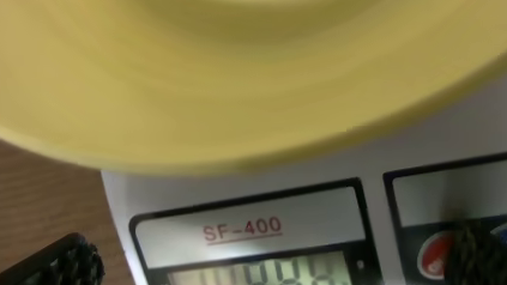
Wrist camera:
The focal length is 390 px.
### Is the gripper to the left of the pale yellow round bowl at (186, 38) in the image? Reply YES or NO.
NO

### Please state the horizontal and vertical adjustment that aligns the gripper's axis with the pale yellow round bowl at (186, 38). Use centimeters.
It's 1.7 cm to the left and 5.2 cm up in the gripper's frame.

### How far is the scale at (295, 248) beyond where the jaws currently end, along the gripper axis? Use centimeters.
Estimated 0.8 cm.

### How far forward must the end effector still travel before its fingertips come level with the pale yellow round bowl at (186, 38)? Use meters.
Still 0.008 m.

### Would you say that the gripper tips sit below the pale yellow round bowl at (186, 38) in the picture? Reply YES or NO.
YES.

